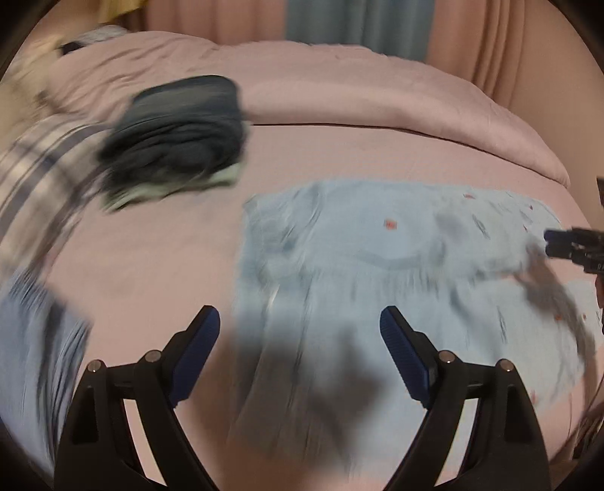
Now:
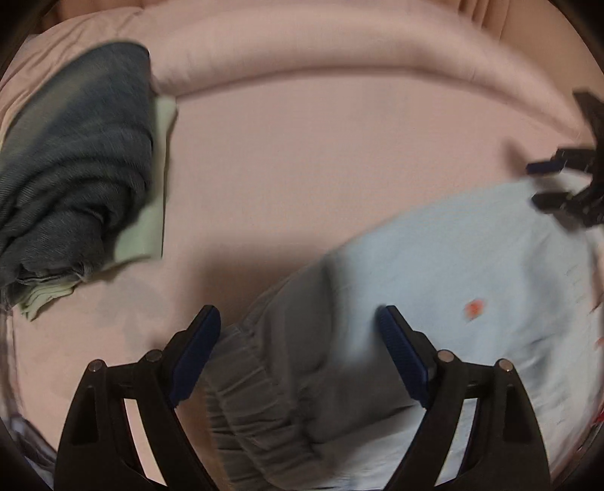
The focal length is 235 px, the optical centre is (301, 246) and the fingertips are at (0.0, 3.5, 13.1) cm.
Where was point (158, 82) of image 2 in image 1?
[244, 111]
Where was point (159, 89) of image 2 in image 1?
[244, 115]
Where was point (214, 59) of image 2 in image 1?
[279, 107]
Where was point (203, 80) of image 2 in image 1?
[273, 118]
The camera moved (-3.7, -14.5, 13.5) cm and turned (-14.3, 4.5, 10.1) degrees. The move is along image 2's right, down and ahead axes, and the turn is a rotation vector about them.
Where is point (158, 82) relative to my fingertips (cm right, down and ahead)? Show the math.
Same point in image 1: (244, 111)
Lens distortion: too large to triangulate
Depth by eye ≈ 16.3 cm
Right of the camera ≈ -14.9 cm
Down from the camera ≈ -17.0 cm
Offset = (right, down, depth) - fingertips = (-14.9, -17.0, 16.3) - (0.0, 3.5, 13.1) = (-14.9, -20.5, 3.2) cm
Between the fingers? no
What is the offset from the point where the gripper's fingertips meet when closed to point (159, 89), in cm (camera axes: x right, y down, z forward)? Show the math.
Same point in image 1: (244, 115)
Lens distortion: too large to triangulate
Depth by eye ≈ 16.3 cm
Right of the camera ≈ -14.3 cm
Down from the camera ≈ -15.8 cm
Offset = (right, down, depth) - fingertips = (-14.3, -15.8, 16.3) - (0.0, 3.5, 13.1) = (-14.3, -19.3, 3.2) cm
Between the fingers? no
